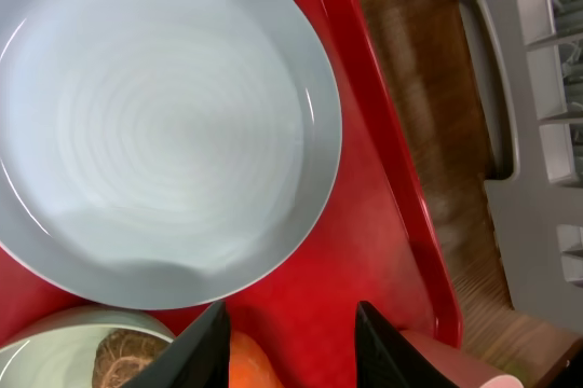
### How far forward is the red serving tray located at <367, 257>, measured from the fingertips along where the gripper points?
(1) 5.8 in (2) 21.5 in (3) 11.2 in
(1)

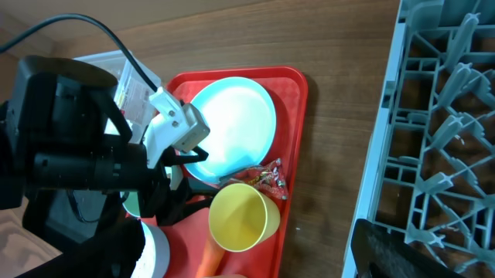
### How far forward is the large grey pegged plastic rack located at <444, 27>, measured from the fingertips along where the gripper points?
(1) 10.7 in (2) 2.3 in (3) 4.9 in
(1)

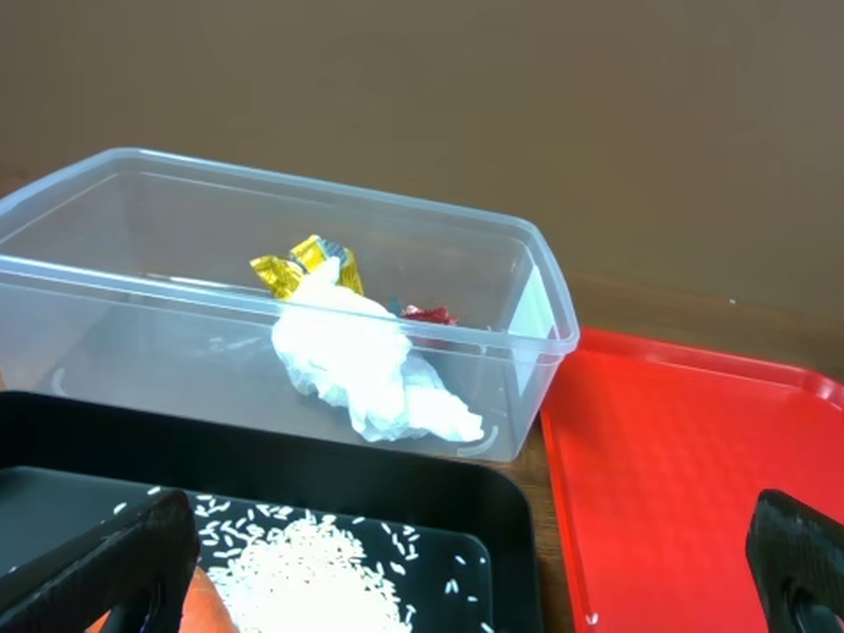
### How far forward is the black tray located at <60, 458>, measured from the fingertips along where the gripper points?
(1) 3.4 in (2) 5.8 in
(2)

